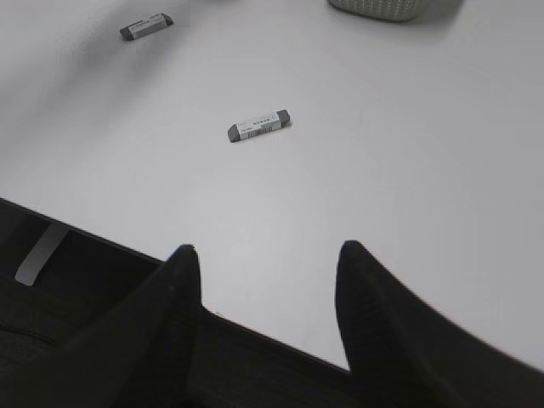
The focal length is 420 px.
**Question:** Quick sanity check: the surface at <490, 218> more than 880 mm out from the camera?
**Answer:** No.

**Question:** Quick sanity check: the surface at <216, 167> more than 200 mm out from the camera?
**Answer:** Yes.

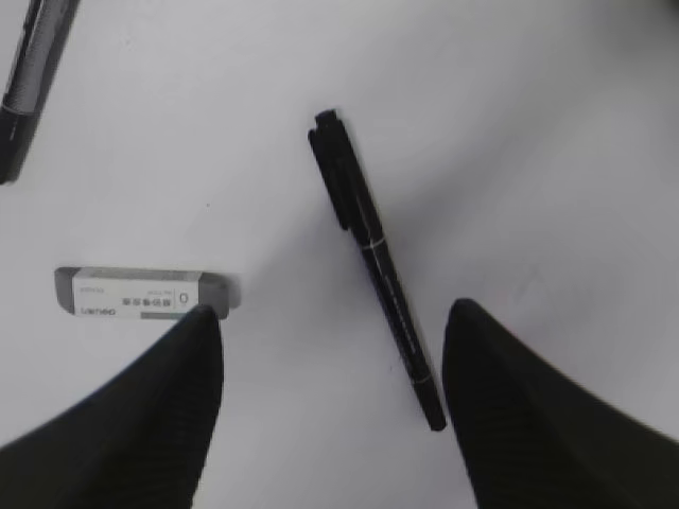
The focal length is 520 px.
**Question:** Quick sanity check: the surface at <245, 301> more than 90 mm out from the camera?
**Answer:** Yes.

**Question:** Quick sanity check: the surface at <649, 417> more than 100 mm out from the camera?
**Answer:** Yes.

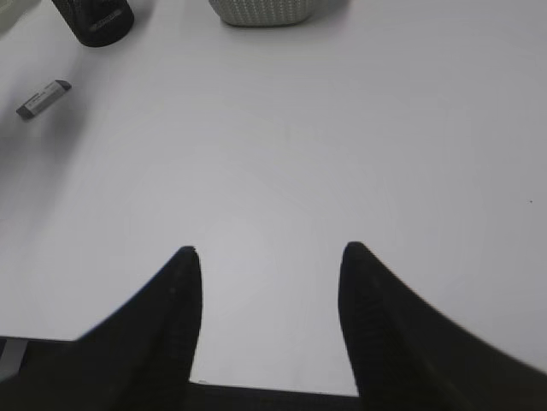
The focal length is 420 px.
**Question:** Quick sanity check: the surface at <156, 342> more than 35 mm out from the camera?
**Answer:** Yes.

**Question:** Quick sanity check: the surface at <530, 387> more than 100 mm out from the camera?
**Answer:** No.

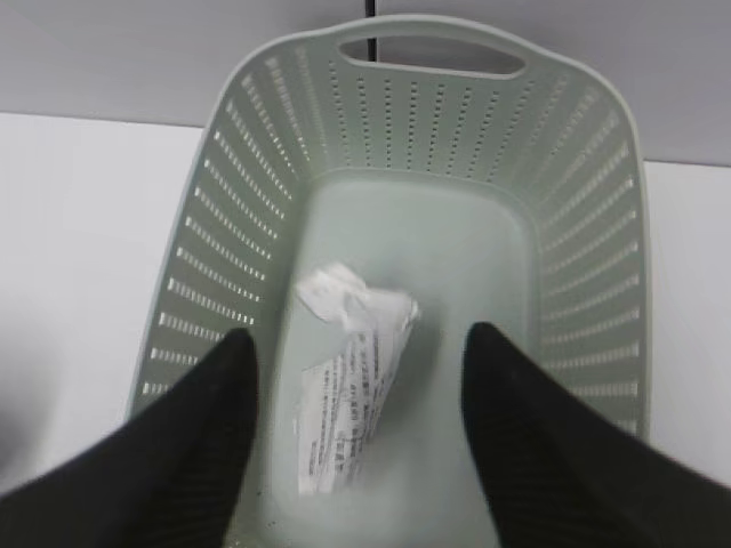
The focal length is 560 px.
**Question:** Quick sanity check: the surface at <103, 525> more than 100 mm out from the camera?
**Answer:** No.

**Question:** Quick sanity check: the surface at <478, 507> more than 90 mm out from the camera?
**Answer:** Yes.

